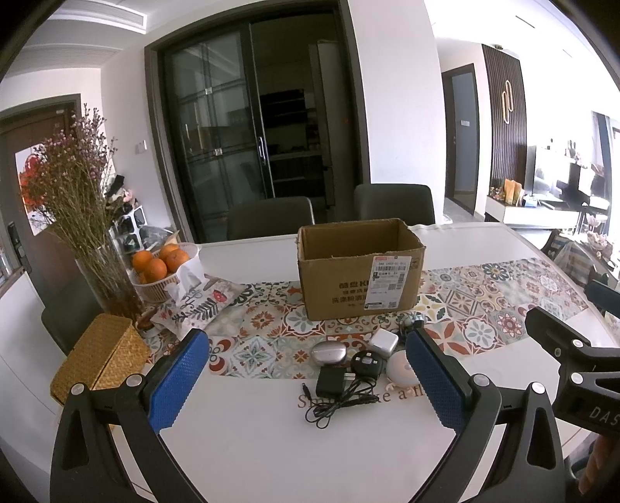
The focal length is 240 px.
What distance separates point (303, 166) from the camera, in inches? Depth: 73.9in.
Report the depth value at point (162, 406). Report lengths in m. Point (162, 406) sits about 0.062m away.
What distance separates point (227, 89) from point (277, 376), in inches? Close to 72.1in.
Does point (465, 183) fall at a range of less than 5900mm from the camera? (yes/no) Yes.
